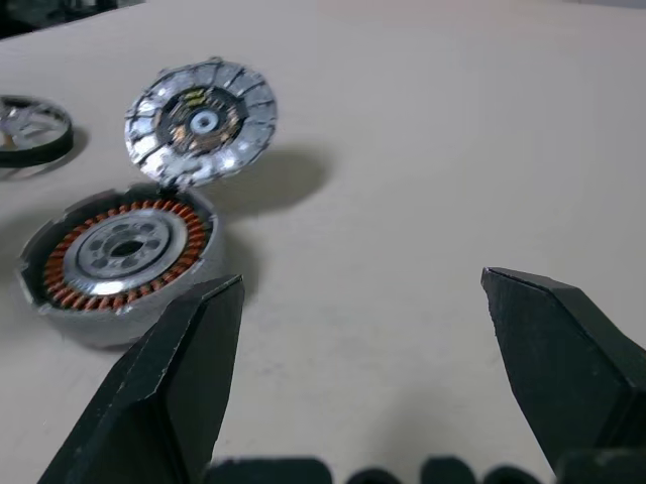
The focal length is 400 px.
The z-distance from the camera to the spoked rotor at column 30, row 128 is 31.3 cm.
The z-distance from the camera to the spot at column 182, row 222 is 20.9 cm.
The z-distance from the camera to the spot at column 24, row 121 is 31.7 cm.
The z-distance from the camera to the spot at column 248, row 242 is 22.7 cm.
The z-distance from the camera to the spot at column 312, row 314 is 18.8 cm.
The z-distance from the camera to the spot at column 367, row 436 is 14.7 cm.
